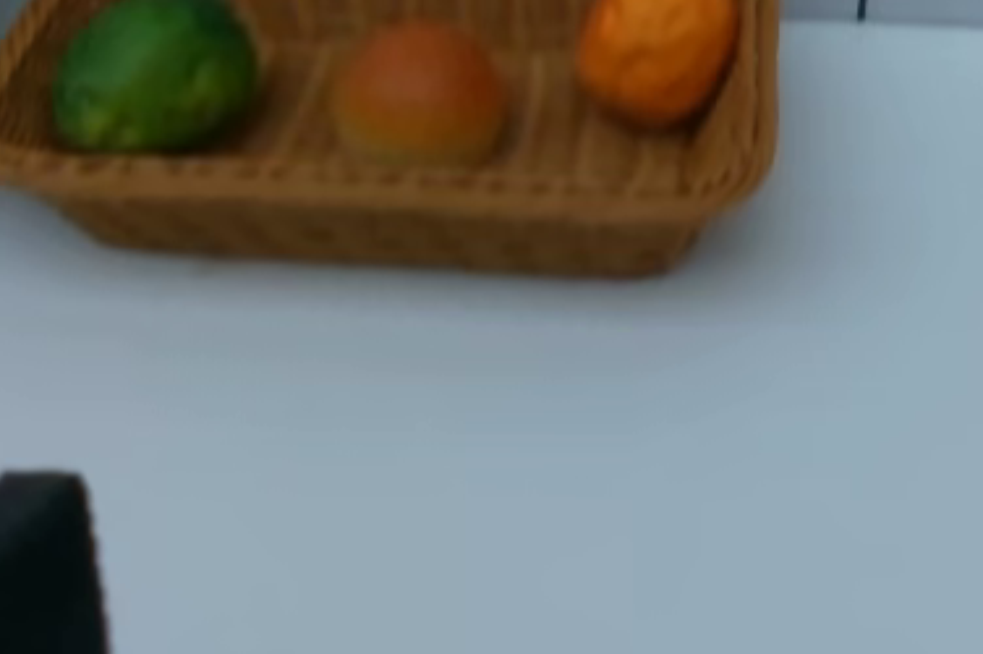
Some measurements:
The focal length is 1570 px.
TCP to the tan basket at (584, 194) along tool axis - 39.7 cm.
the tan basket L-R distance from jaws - 1.9 cm left.
